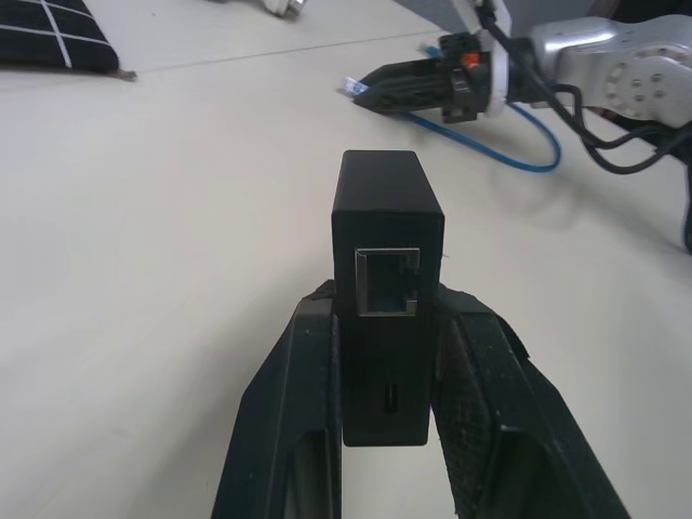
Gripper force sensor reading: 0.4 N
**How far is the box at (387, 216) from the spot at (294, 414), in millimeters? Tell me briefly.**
Approximately 35 mm.

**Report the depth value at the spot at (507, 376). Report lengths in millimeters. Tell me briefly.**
Close to 64 mm.

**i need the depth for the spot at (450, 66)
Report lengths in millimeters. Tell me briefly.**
Roughly 318 mm from the viewpoint.

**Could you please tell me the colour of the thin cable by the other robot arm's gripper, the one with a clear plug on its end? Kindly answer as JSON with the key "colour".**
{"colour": "blue"}

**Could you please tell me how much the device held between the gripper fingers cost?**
I'm sorry, but the photo can't show what the device cost.

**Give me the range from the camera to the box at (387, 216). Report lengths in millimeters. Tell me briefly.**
Estimated at 74 mm.

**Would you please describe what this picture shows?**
A gripper's dark fingers hold a small black device with a square port above a white surface, while another robot arm in the background grips a blue cable with a clear plug.

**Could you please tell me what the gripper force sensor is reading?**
The gripper force sensor is reading 0.4 N.

